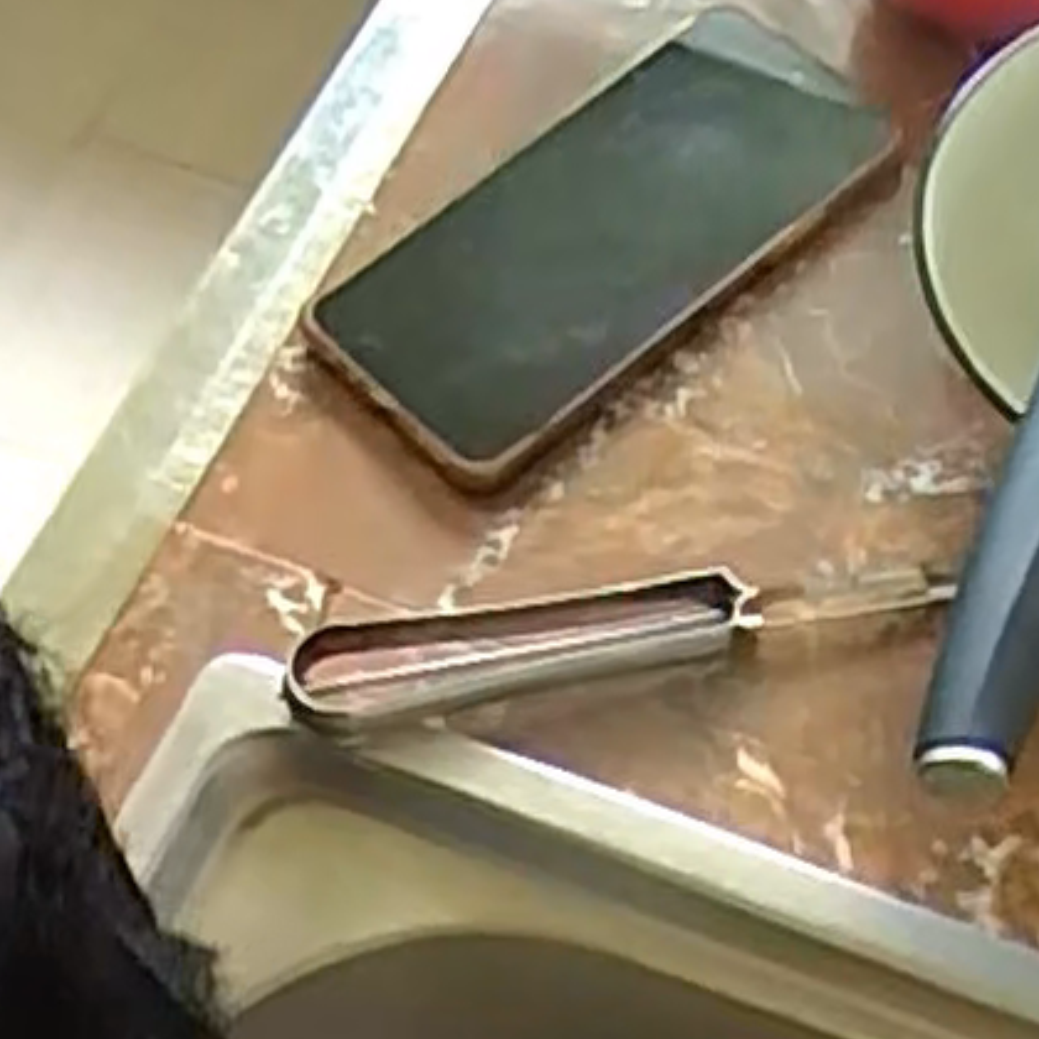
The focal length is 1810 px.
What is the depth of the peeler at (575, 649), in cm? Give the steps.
Opposite edges: (279, 687), (955, 590)
True span ≈ 16.5 cm
Apparent span = √((955 − 279)² + (687 − 590)²) = 683 px
Distance from the camera = focal length × true span / apparent span = 1810 × 16.5 / 683 = 43.7 cm
